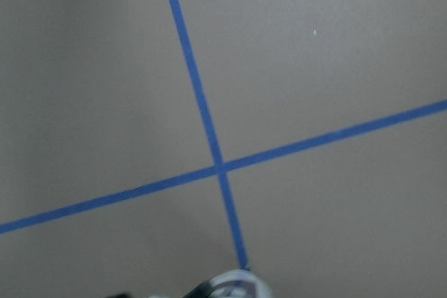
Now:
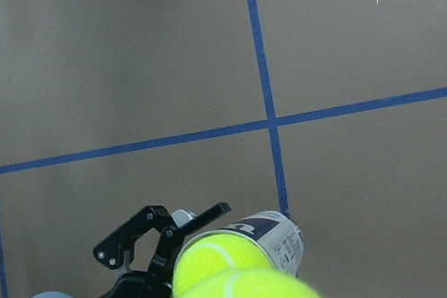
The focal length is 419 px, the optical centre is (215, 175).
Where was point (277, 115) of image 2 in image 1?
[225, 160]
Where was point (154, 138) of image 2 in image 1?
[88, 199]
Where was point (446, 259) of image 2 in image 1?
[425, 296]
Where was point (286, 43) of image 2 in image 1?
[225, 81]
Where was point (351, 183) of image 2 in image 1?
[314, 225]
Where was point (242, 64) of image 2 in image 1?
[180, 108]
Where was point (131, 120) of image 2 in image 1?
[58, 181]
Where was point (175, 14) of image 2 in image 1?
[100, 60]
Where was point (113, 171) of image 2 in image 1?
[41, 243]
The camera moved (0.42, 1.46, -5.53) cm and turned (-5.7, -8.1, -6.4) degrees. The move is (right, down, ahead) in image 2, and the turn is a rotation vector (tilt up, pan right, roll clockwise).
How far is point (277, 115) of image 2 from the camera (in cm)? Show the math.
Same point in image 1: (225, 160)
Lens distortion: small
Without the rotation = (225, 160) rotated by (5.7, 8.1, 6.4) degrees = (289, 122)
Parallax in x = 289 - 277 = 12 px
Pixels from centre = 289 - 215 = 74 px
Depth = (focal length × move right - pixels from centre × move ahead) / parallax = (419 × 0.42 - 74 × (-5.53)) / 12 = (175.98 - (-409.22)) / 12 = 585.2 / 12 = 48.8 cm
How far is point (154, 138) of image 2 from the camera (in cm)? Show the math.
Same point in image 1: (88, 199)
Lens distortion: small
Without the rotation = (88, 199) rotated by (5.7, 8.1, 6.4) degrees = (151, 147)
Parallax in y = 147 - 138 = 9 px, too small to triangulate
Depth by eye ≈ 52.2 cm
